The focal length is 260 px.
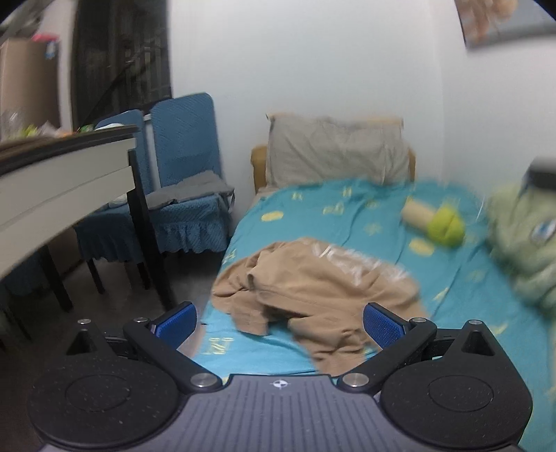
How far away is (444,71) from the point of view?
1.002 m

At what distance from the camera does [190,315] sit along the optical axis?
12.4cm

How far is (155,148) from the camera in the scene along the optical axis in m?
1.298

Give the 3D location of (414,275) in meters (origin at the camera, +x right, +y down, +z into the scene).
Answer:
(0.264, 0.069, 0.462)

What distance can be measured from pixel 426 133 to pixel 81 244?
1932 millimetres

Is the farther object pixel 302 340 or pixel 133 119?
pixel 133 119

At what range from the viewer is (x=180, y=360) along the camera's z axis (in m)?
0.068

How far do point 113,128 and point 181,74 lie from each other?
33.62 inches

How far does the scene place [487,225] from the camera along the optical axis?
0.651m

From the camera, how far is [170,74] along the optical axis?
3.761 feet

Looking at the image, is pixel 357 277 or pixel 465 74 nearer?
pixel 357 277

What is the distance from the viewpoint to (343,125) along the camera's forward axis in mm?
1116

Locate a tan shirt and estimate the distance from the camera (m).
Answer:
(312,295), 0.344 m

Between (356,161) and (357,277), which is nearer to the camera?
(357,277)

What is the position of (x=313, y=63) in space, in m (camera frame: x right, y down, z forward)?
(0.167, -0.907, 1.079)

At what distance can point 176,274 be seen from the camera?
49.56 inches

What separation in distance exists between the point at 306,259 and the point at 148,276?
3.589ft

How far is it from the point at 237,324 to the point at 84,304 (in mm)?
1214
